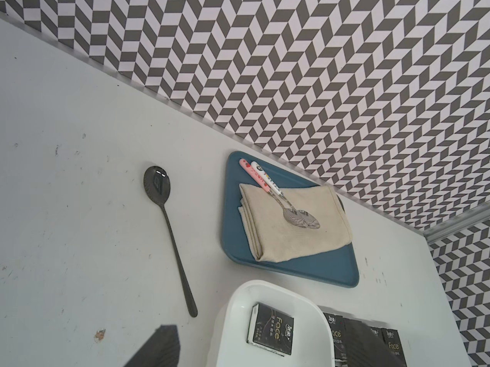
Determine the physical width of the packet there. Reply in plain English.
The packet there: about 6.7 cm.
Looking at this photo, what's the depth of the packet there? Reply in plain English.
36.0 cm or so.
